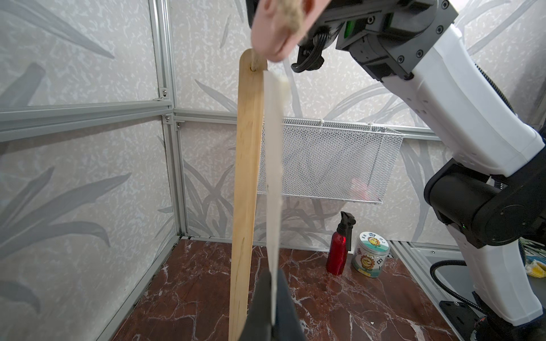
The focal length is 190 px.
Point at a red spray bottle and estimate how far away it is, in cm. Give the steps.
Position in the image: (340, 245)
Opposite edges: (331, 241), (351, 245)
Size in the image = √((351 − 331)² + (245 − 241)²) = 20 px
Actual size ≈ 5.2 cm
Distance from the camera = focal length × actual size ÷ size in the image = 190 × 5.2 ÷ 20 = 49.4 cm
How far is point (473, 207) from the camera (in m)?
0.24
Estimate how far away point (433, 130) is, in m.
0.24
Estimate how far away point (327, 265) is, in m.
0.55
